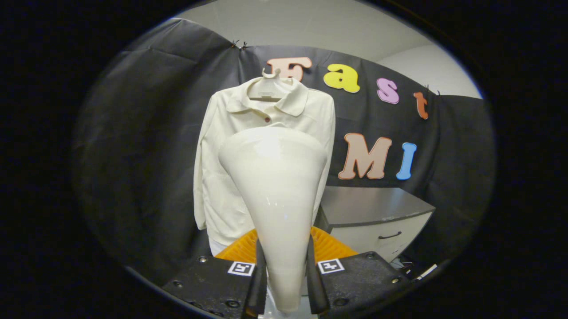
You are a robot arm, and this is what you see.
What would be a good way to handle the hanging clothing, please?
Gently, without pulling or creasing it.
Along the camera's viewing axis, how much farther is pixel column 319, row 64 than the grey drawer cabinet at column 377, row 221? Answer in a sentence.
Compared with the grey drawer cabinet at column 377, row 221, pixel column 319, row 64 is farther from the lens by 33.5 centimeters.
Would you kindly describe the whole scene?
A cream collared shirt hangs in front of a dark backdrop decorated with colorful letters, with a grey and white cabinet to the right. In the foreground, a smooth white cone-shaped object sits between the dark fingers of a gripper.
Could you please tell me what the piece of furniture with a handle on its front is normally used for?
It is normally used for storing things inside.
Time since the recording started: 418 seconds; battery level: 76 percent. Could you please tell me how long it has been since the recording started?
418 seconds.
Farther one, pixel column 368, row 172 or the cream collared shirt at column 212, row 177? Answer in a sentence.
Of the two, pixel column 368, row 172 and the cream collared shirt at column 212, row 177, the farther is pixel column 368, row 172.
